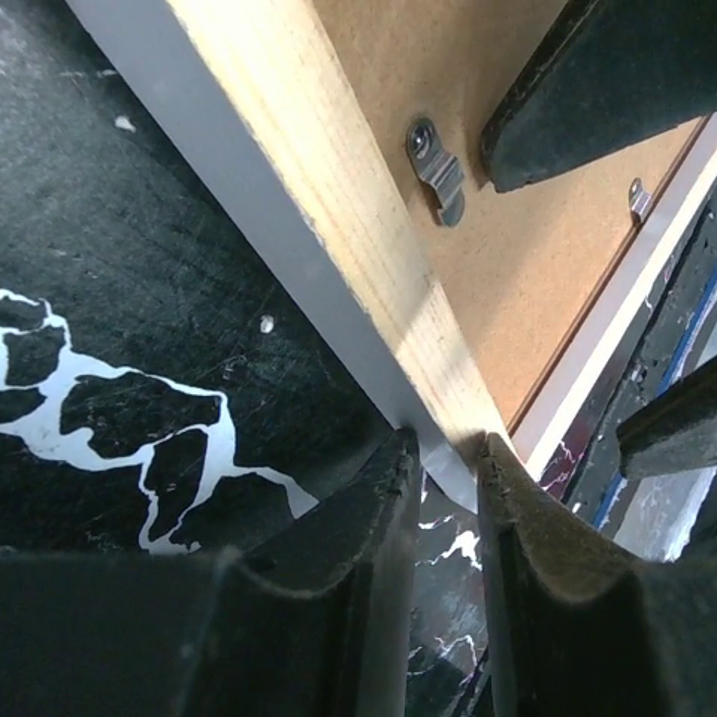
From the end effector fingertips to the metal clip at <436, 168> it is 64 mm.
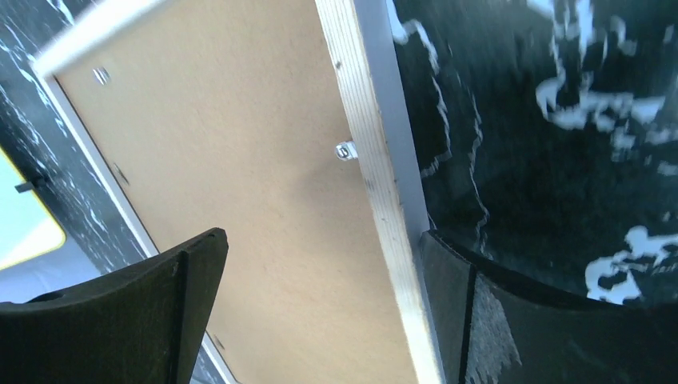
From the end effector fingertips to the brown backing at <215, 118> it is 112 mm.
